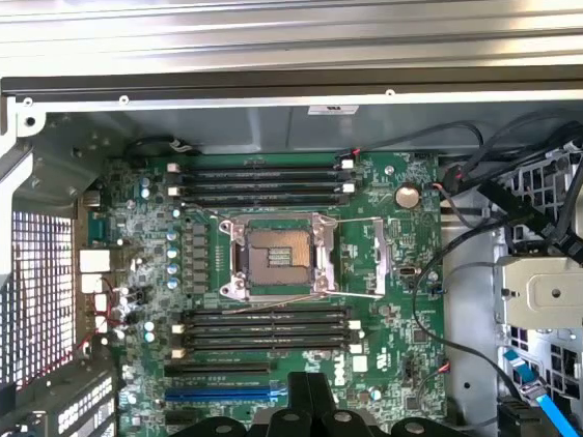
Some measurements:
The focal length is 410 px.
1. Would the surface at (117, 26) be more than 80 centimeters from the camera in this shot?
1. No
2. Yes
1
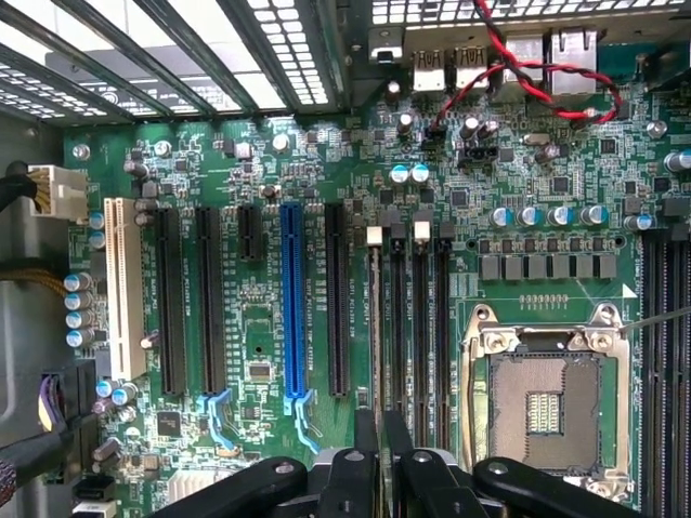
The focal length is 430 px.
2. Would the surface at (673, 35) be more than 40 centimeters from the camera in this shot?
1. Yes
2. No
2
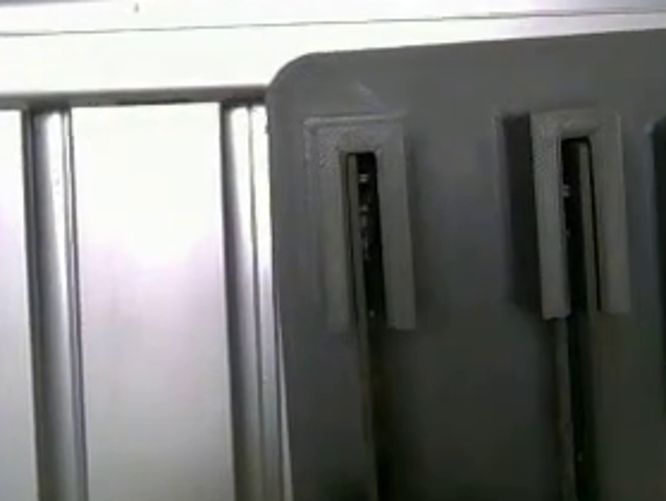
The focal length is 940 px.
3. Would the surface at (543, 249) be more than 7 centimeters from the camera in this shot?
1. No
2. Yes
2
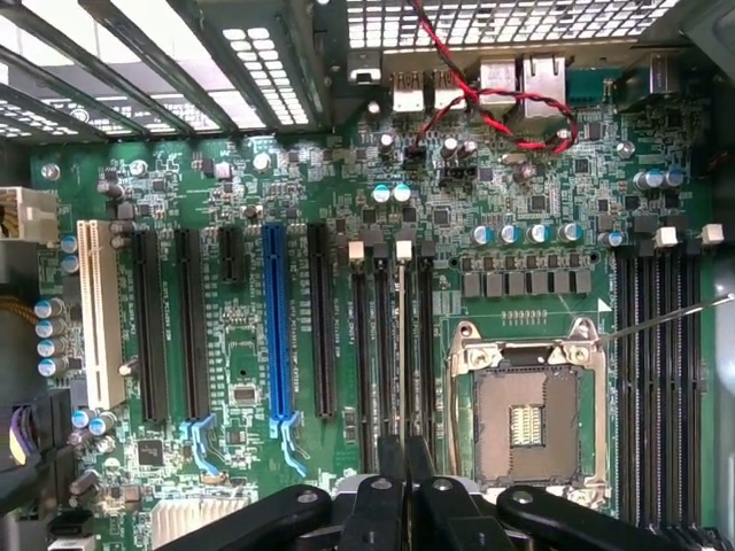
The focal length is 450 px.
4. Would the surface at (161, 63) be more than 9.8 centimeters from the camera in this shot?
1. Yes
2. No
1
